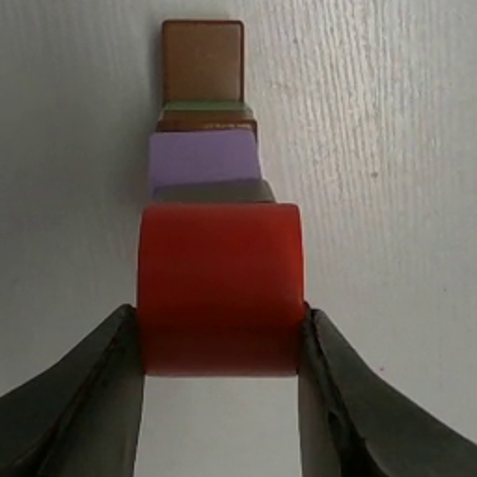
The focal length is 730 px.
- Can you estimate how wide the red block at (222, 308) actually is?
- Approx. 3.1 centimetres.
- wondering how long the lilac block at (202, 155) is
- Approx. 3.0 centimetres.
- Do you think the red block at (222, 308) or the brown block at (202, 51) is closer to the camera?
- The red block.
- What is the Euclidean distance between the red block at (222, 308) and the lilac block at (202, 155)?
- Approx. 7.4 centimetres.
